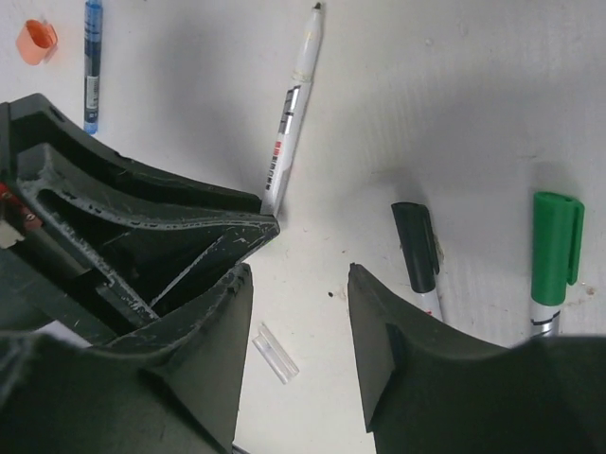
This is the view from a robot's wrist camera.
With only the camera's flash lighting them and equally reflective surfaces, which should I tell someone will look brighter, the green-capped pen located at (559, 213) or the white pen located at (297, 95)?
the green-capped pen
Wiping the photo from its right edge toward its left edge, which gets reached sooner, the orange cap located at (36, 40) or the white pen located at (297, 95)?
the white pen
If the wrist camera rolled 180 degrees about its lens axis, on which side of the orange cap located at (36, 40) would the white pen located at (297, 95) appear, left or right?
left
First claim: the orange cap located at (36, 40) is not nearer the camera than the white pen located at (297, 95). Second claim: the white pen located at (297, 95) is not nearer the camera than the orange cap located at (36, 40). Which is accurate, the second claim or the first claim?
the first claim
To spot the green-capped pen located at (559, 213) near the end of an edge-to-edge sweep of the photo, should the sweep begin at the right or left edge?
left
When a scanner sweeps this picture from top to bottom, does it reach the green-capped pen located at (559, 213) earlier than the white pen located at (297, 95)?
no
